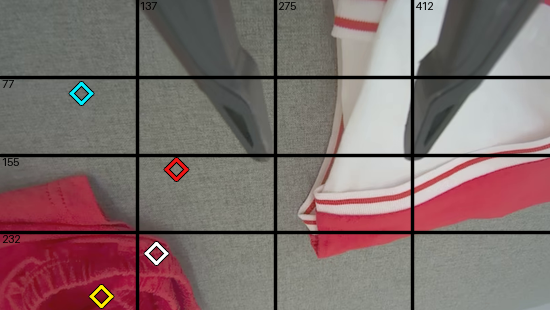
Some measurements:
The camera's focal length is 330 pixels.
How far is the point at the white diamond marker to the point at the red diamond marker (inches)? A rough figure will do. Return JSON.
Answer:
{"value_in": 2}
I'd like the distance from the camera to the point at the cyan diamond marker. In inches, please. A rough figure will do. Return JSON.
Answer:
{"value_in": 7}
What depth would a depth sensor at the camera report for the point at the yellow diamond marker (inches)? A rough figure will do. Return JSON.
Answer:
{"value_in": 8}
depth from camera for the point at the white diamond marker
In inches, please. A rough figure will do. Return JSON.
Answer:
{"value_in": 7}
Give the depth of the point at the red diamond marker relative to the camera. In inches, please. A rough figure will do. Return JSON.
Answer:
{"value_in": 7}
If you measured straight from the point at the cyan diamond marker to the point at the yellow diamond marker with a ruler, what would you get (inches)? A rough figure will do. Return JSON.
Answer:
{"value_in": 5}
